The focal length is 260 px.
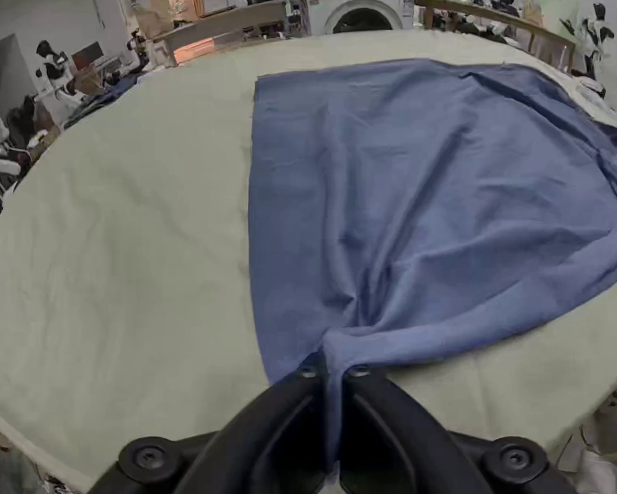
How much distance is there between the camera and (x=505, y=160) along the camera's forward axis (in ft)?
0.624

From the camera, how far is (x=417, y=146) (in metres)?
0.211

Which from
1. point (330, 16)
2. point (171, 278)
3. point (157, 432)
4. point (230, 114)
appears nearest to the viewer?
point (157, 432)

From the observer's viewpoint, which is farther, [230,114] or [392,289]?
[230,114]

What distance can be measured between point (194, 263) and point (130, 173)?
202mm

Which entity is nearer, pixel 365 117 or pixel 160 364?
pixel 160 364

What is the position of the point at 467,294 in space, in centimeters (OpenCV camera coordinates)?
(10.9, 3.4, 15.4)

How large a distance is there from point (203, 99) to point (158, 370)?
0.428m

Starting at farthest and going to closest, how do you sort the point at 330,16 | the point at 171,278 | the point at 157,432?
the point at 330,16
the point at 171,278
the point at 157,432

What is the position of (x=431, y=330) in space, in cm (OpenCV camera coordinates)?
(7.5, 5.2, 14.0)

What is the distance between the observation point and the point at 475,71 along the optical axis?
296 mm

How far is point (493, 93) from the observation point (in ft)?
0.893

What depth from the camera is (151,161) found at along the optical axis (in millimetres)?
274

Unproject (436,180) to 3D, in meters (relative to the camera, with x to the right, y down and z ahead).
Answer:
(0.107, -0.056, 0.193)

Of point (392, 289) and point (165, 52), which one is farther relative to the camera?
point (165, 52)

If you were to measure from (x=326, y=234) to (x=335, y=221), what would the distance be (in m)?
0.010

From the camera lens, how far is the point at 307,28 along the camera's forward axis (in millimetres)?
1035

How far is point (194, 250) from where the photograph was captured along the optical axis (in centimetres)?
18.4

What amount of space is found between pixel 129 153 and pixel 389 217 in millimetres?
367

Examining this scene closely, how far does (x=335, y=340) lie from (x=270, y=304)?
44mm

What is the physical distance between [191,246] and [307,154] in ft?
0.421

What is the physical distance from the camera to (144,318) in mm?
156

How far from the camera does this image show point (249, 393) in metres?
0.124
